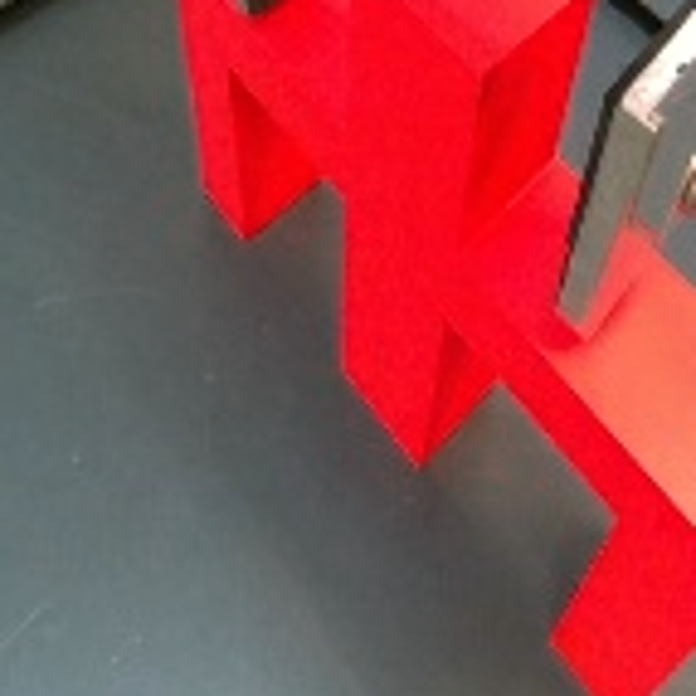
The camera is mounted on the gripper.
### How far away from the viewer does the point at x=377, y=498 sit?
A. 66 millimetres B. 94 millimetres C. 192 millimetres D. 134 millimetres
C

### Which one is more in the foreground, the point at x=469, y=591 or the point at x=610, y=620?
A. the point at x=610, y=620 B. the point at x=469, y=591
A

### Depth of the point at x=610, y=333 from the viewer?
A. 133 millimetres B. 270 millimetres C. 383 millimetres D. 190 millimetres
A

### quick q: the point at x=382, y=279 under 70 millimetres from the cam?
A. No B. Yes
A

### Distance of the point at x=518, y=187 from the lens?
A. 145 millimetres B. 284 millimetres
A

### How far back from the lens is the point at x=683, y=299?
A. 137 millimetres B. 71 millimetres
A

